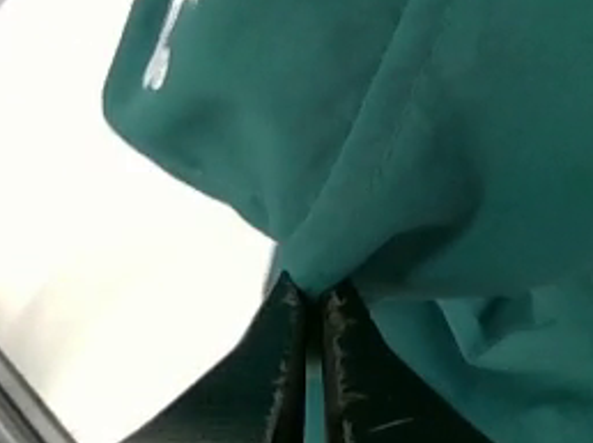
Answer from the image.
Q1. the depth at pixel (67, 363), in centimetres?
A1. 54.3 cm or so.

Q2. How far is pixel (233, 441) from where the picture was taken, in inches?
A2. That's 3.6 in.

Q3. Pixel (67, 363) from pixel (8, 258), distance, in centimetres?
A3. Roughly 10.7 cm.

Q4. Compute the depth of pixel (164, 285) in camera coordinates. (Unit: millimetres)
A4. Estimated at 532 mm.

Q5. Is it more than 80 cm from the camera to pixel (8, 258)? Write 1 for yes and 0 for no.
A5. 0

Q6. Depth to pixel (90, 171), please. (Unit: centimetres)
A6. 60.3 cm.

